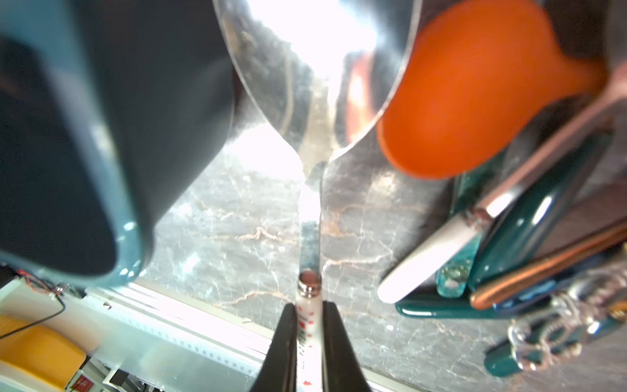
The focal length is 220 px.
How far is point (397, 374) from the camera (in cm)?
20.7
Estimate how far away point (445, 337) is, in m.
0.156
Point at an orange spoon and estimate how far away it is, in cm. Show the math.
Pixel: (490, 68)
Edges: (437, 17), (512, 138)
Apparent size = √((512 − 437)² + (138 − 17)²) = 142 px
Actual size ≈ 3.8 cm
Depth = focal length × actual size / apparent size = 220 × 3.8 / 142 = 5.9 cm
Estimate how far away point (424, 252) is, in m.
0.100
